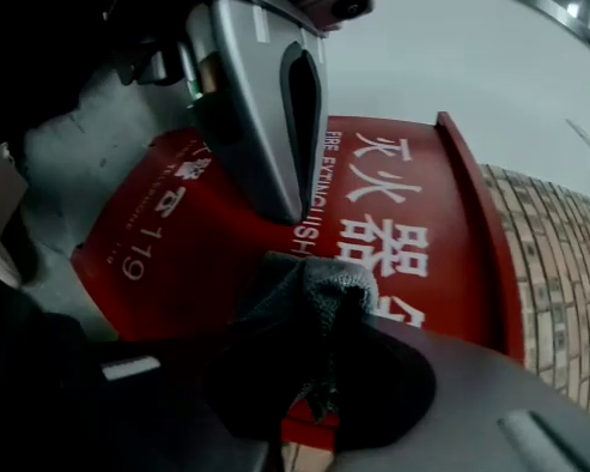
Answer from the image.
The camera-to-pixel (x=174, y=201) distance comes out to 21.0 centimeters.
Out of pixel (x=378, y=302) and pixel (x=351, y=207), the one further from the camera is pixel (x=351, y=207).
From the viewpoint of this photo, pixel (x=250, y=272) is 14.1 centimeters away.
